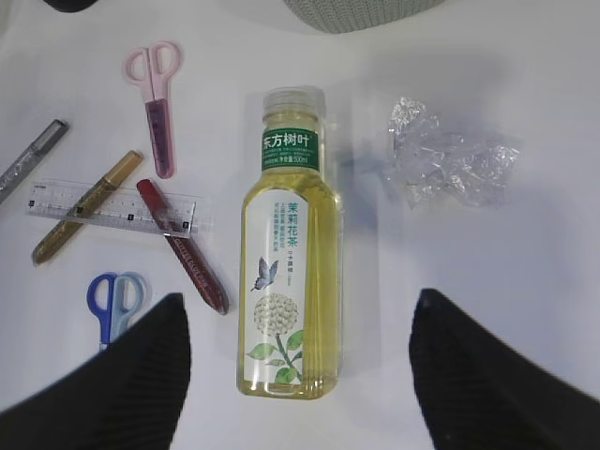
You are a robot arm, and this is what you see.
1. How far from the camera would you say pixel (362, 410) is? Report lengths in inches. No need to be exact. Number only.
13
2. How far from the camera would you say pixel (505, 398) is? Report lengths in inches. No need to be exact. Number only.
3
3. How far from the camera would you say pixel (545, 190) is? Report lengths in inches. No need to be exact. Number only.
12
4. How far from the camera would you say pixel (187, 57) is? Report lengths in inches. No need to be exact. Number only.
16
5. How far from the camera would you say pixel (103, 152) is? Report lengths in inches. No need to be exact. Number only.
16
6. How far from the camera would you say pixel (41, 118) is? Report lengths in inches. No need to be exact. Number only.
17
